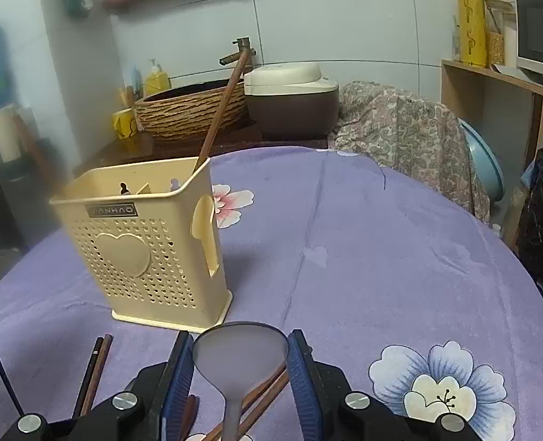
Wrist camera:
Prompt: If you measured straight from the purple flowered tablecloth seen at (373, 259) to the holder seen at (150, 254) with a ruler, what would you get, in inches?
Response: about 9.7 in

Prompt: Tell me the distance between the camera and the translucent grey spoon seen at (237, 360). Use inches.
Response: about 4.6 in

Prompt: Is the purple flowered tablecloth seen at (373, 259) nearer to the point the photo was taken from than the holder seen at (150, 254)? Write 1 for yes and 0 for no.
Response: 0

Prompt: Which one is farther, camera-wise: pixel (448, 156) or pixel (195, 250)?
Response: pixel (448, 156)

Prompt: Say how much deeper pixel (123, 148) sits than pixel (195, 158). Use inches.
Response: about 28.4 in

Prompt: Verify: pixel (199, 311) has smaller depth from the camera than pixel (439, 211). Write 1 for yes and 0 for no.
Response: 1

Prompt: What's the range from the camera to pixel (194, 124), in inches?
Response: about 33.7 in

